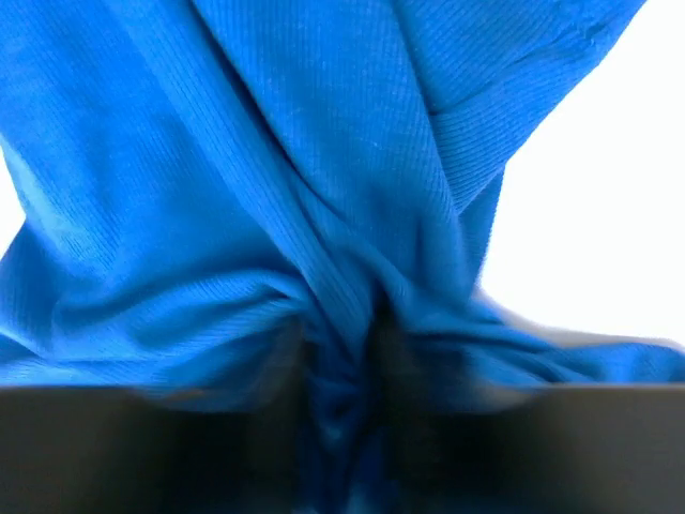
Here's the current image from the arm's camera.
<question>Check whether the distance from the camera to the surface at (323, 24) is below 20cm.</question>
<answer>yes</answer>
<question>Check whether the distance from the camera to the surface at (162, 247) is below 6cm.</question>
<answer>no</answer>
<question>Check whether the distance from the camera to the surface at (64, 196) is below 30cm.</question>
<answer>yes</answer>
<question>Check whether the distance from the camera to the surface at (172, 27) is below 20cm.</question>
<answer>yes</answer>
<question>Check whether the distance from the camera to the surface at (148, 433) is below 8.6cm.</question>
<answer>yes</answer>
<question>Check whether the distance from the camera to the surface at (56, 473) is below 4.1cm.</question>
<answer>yes</answer>
